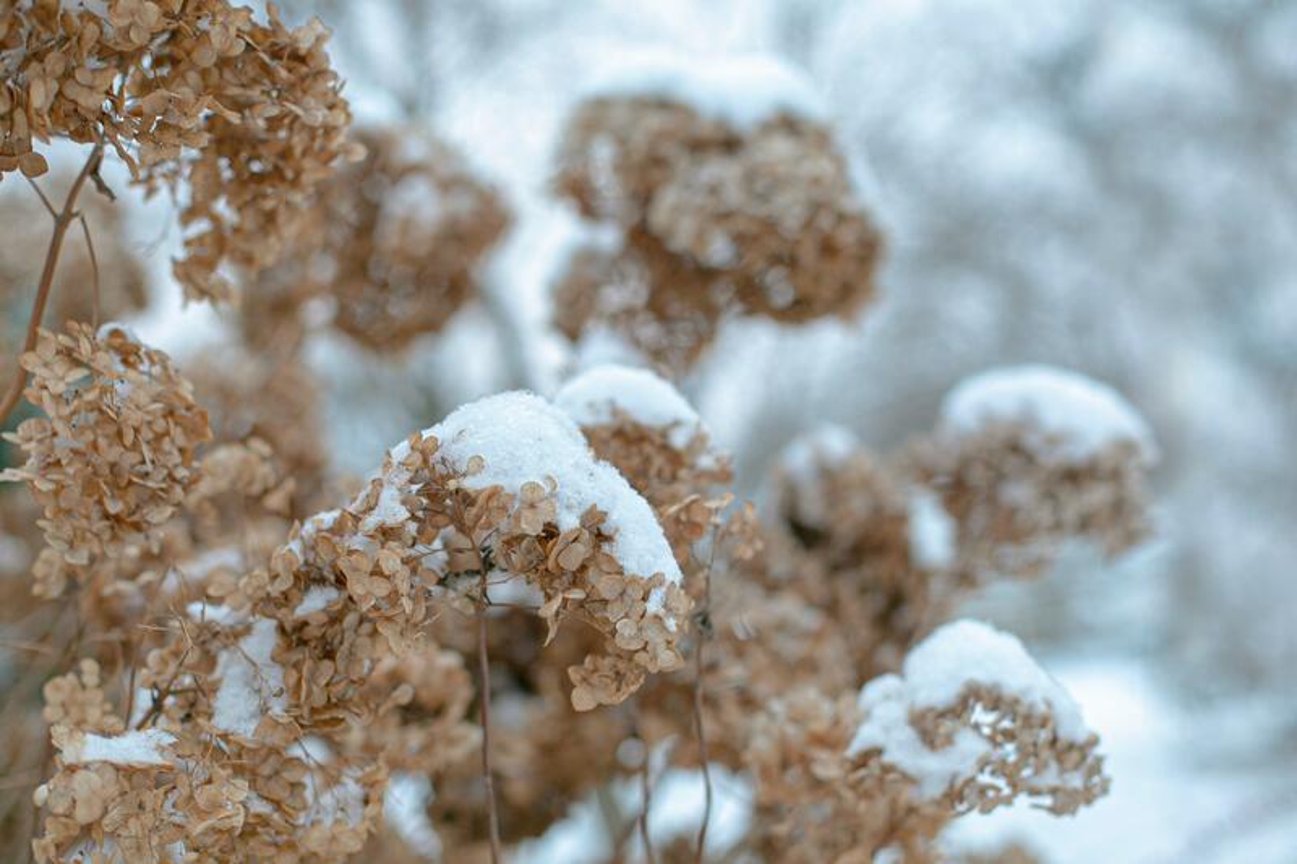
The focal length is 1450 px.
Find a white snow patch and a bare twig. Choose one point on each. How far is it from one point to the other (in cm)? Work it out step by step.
White snow patch: at (944, 688), depth ~ 55.7 cm
Bare twig: at (697, 692), depth ~ 53.3 cm
Offset in the image plane ~ 9.6 cm
Depth offset = 55.7 - 53.3 = 2.4 cm
Total distance = sqrt(offset in the image plane**2 + depth offset**2) = sqrt(9.6**2 + 2.4**2) = 9.9 cm
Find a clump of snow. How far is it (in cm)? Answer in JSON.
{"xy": [561, 459], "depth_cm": 48.1}
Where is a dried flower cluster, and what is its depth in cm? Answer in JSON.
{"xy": [920, 754], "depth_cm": 55.9}
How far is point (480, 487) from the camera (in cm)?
46.8
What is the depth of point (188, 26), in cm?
47.6
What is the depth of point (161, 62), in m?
0.488
